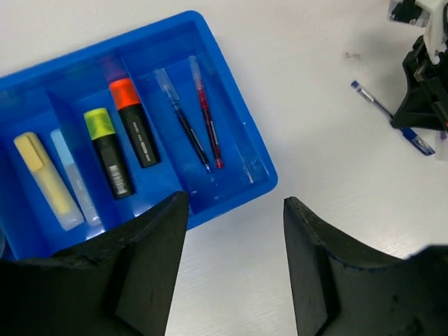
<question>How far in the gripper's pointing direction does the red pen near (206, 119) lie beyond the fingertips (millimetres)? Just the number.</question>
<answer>196</answer>
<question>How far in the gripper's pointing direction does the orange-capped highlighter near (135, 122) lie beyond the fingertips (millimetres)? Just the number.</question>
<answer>176</answer>
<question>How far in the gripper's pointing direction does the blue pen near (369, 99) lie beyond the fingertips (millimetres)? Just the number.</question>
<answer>253</answer>
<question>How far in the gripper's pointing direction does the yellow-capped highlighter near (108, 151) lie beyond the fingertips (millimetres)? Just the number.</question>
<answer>145</answer>
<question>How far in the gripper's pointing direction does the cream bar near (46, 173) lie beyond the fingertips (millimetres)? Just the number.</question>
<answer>119</answer>
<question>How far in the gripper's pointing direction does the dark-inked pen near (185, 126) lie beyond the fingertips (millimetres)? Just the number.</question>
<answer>185</answer>
